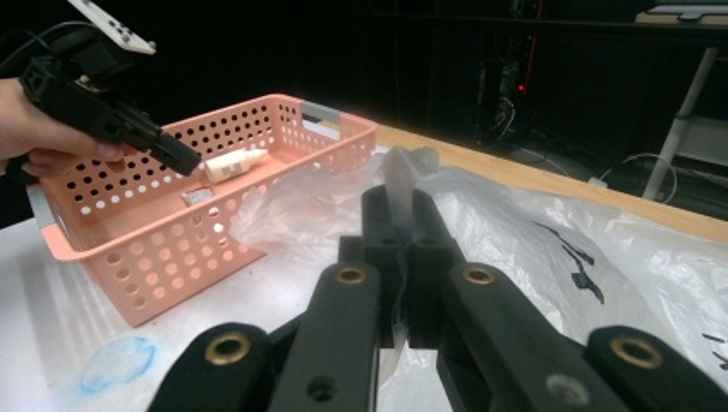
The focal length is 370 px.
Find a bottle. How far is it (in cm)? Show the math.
Position in the image: (225, 167)
Opposite edges: (206, 173), (266, 152)
Size in the image = sqrt((266 - 206)^2 + (173 - 152)^2) = 64 px
True size ≈ 8.3 cm
Depth = focal length * true size / size in the image = 370 * 8.3 / 64 = 48.0 cm
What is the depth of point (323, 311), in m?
0.062
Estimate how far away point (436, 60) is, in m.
1.380
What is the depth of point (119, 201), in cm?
42.8
